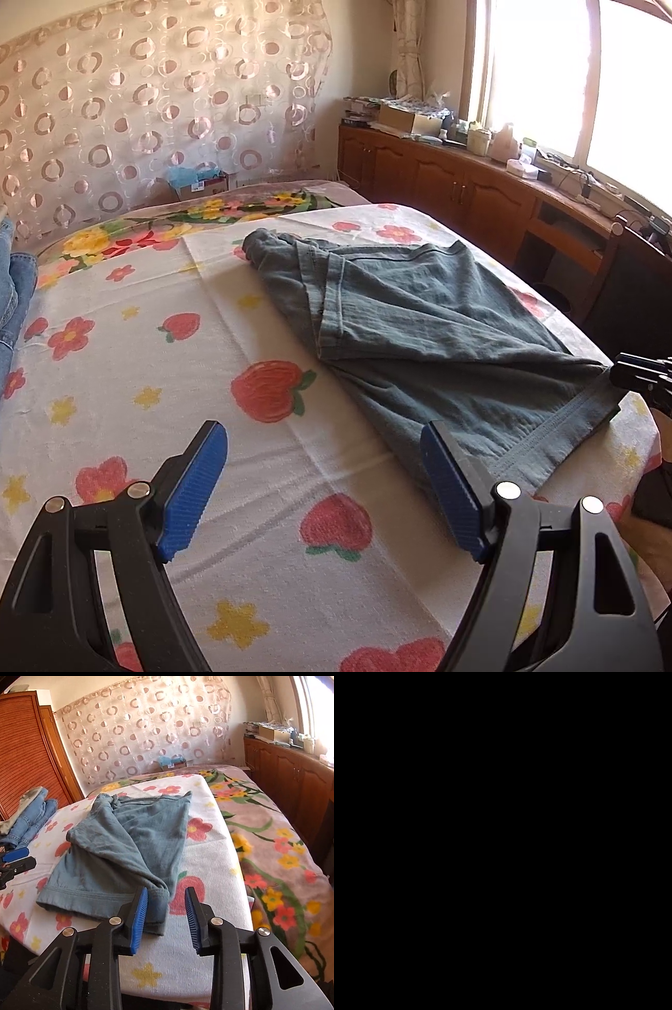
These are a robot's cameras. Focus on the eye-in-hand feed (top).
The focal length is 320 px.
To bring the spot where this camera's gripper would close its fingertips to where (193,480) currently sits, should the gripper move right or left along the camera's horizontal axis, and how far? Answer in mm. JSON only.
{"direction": "left", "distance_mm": 35}

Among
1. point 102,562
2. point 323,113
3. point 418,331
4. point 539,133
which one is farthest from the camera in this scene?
point 323,113

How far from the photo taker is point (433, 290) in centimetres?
28.1

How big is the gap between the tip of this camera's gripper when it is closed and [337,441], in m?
0.049

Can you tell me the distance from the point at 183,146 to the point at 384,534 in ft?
6.782

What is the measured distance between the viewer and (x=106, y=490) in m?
0.130

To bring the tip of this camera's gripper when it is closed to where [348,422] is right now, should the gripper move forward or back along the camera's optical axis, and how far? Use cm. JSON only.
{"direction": "forward", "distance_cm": 5.5}

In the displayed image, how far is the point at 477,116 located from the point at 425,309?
1.993m

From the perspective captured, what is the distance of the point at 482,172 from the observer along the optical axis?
48.39 inches

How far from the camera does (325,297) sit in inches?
9.11

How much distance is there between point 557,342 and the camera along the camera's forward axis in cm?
24.3

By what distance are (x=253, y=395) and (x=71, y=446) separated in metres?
0.132

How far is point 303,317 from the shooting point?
0.229m

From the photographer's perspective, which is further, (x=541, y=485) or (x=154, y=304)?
(x=154, y=304)

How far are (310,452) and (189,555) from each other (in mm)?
87

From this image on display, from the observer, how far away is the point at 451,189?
141.3 cm

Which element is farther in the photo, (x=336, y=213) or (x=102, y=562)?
(x=336, y=213)

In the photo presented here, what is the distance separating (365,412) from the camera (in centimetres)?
18.4

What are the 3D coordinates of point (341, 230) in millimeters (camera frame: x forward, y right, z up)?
(381, 7, 131)

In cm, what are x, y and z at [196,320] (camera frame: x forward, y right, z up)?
(24.0, -11.3, 1.3)

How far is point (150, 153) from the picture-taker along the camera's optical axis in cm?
142.2

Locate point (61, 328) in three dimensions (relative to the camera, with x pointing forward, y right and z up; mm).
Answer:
(224, -261, 12)

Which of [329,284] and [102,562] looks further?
[329,284]

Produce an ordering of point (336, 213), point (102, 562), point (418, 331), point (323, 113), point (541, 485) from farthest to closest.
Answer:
1. point (323, 113)
2. point (336, 213)
3. point (418, 331)
4. point (541, 485)
5. point (102, 562)

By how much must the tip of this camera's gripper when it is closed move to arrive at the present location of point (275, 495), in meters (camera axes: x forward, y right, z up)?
(0.018, -0.024, -0.041)

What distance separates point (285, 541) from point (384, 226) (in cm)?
37.6

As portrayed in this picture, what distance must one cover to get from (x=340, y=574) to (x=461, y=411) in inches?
4.62
